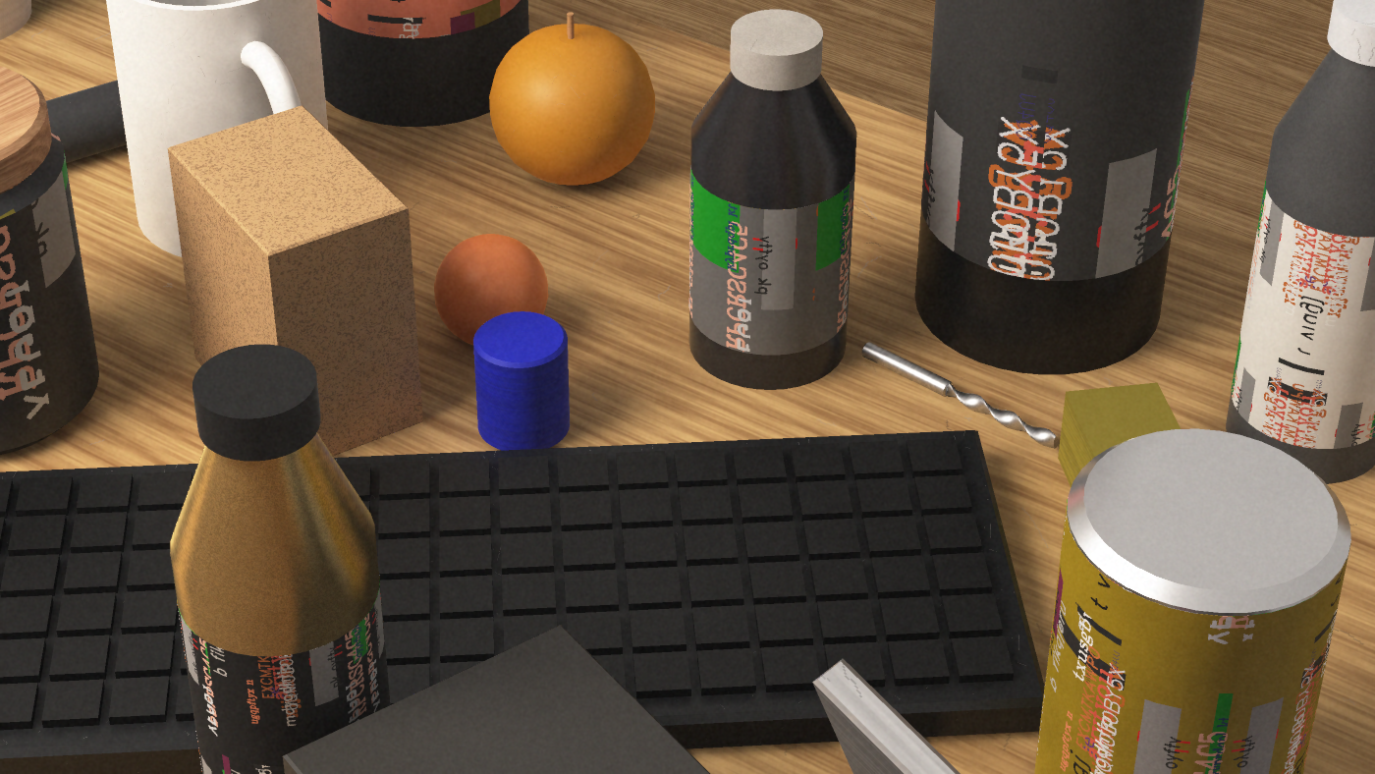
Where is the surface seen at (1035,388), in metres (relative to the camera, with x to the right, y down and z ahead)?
(0.120, 0.001, 0.921)

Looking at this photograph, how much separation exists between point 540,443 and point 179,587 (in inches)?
9.14

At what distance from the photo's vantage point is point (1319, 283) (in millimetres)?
834

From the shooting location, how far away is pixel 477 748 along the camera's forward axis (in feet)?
2.187

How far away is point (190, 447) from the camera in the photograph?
0.893 m

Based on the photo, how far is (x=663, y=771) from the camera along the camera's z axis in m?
0.661

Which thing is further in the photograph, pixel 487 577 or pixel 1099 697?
pixel 487 577

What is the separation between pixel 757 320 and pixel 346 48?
0.237 m

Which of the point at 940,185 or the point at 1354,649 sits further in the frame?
the point at 940,185

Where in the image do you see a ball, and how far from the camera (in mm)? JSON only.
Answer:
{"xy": [488, 283], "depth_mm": 911}

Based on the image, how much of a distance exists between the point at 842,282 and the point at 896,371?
1.55 inches

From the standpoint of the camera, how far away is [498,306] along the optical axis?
912 mm

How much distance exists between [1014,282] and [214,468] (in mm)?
345

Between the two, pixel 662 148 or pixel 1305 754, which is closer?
pixel 1305 754

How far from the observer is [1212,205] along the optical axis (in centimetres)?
251.0

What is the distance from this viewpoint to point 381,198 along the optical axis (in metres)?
0.853

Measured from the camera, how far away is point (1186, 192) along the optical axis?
2528mm

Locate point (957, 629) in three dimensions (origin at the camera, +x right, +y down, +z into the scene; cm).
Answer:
(8.1, 7.2, 79.9)
